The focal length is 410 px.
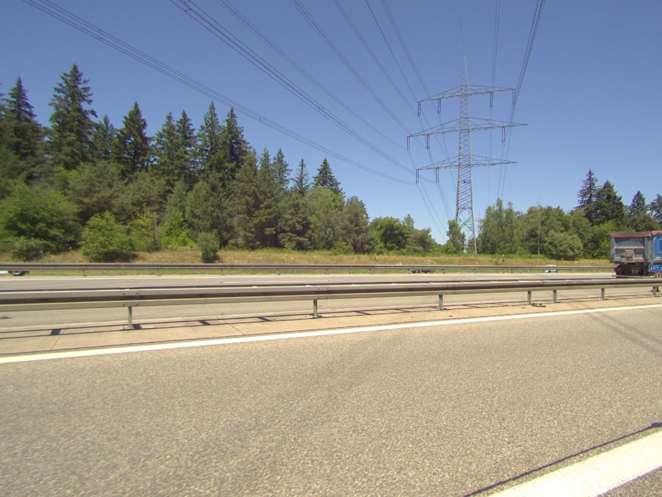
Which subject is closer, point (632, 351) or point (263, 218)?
point (632, 351)

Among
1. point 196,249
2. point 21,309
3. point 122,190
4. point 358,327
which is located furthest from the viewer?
point 122,190

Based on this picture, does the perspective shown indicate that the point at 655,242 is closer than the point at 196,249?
Yes

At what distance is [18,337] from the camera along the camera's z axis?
700 cm

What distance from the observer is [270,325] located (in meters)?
8.47

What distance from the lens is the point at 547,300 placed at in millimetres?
13943

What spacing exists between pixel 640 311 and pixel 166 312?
12924 millimetres

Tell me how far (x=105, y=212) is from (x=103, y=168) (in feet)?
27.7

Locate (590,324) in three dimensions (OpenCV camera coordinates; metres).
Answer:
(5.94, 1.67, 9.43)

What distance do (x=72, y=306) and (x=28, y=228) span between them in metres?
57.3

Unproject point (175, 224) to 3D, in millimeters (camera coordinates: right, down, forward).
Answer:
(-26459, -3801, 69273)

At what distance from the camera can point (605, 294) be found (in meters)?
16.7

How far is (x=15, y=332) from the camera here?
737 cm

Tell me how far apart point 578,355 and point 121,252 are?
6168 centimetres

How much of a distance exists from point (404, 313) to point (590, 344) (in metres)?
4.20

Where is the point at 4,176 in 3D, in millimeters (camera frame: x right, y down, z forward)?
(-51054, -10853, 63643)

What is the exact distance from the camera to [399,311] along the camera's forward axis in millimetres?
10748

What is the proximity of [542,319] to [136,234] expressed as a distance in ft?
218

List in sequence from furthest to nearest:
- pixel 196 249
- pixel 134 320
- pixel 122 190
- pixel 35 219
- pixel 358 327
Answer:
pixel 122 190 → pixel 196 249 → pixel 35 219 → pixel 134 320 → pixel 358 327

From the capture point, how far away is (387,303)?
12.8m

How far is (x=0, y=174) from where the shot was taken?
65099 mm

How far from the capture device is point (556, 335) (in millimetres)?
7909

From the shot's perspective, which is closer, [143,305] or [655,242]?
[143,305]
